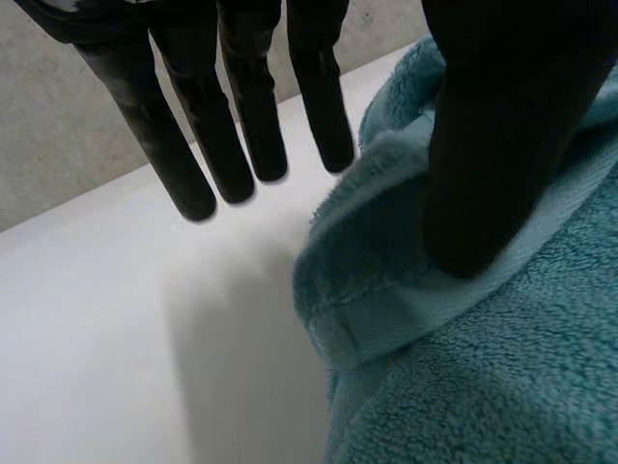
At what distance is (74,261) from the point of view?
331mm

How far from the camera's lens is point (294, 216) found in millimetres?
294

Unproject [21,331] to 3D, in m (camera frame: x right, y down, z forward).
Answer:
(-0.197, 0.066, 0.257)

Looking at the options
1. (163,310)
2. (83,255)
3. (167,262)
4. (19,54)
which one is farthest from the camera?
(19,54)

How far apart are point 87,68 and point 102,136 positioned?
9.4cm

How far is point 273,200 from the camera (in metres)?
0.321

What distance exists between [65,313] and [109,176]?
0.377m

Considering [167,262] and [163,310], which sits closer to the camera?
[163,310]

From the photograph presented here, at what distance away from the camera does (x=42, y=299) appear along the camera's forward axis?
0.946 feet

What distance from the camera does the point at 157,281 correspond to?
0.263m

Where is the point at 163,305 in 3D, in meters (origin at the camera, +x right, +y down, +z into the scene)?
(-0.093, 0.045, 0.240)

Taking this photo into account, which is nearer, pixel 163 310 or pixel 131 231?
pixel 163 310

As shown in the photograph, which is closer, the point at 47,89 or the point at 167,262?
the point at 167,262

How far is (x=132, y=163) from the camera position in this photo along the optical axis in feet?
1.931

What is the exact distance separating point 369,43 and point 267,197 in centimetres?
49.7

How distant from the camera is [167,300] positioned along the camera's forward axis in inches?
9.59

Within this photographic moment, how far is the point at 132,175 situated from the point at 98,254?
0.874 ft

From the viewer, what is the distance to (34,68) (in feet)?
1.645

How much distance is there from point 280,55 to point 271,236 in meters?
0.461

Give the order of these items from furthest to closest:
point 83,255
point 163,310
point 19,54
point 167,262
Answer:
point 19,54, point 83,255, point 167,262, point 163,310

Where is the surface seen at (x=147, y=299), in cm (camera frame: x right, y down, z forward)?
(-10.8, 4.2, 25.0)

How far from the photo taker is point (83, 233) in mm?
390

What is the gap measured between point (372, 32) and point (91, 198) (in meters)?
0.546
